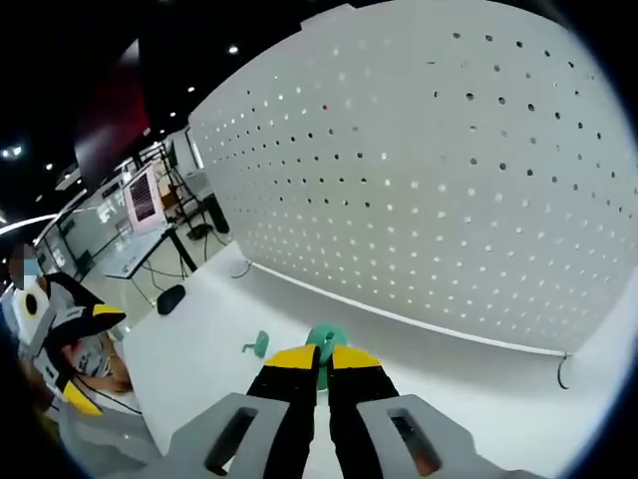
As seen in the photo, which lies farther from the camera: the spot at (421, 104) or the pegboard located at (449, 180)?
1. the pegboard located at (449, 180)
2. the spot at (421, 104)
1.

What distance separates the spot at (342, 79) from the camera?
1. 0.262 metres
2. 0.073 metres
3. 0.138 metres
3.

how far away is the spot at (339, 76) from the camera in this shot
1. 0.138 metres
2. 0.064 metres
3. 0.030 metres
1.

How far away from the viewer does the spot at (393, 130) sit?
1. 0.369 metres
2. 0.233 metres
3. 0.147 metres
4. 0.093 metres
3.

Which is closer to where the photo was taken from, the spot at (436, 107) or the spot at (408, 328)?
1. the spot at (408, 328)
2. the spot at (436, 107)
2.

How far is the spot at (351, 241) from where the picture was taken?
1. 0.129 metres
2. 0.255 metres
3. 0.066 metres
2.

